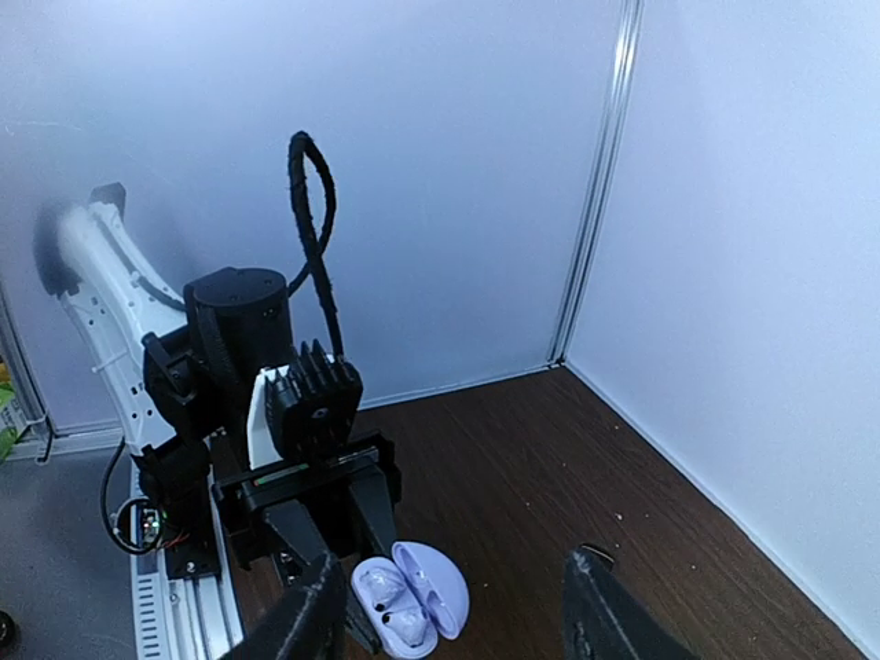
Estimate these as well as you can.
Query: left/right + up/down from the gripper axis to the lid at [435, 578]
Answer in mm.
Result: left by 6 millimeters, down by 70 millimeters
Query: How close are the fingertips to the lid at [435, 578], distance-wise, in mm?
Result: 86 millimeters
